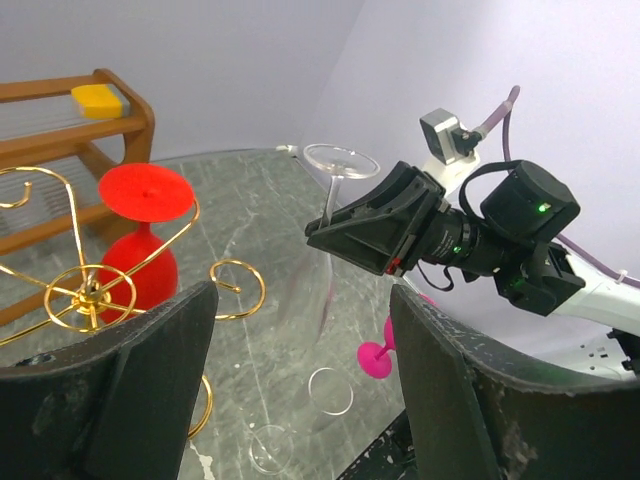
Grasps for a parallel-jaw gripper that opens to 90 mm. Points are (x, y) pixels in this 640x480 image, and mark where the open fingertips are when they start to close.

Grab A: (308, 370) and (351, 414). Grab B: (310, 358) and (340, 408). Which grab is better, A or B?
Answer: A

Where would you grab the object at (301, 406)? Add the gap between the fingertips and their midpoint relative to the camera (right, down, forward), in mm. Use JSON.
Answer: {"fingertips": [[301, 375], [343, 424]], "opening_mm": 90, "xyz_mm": [4, 228, 565]}

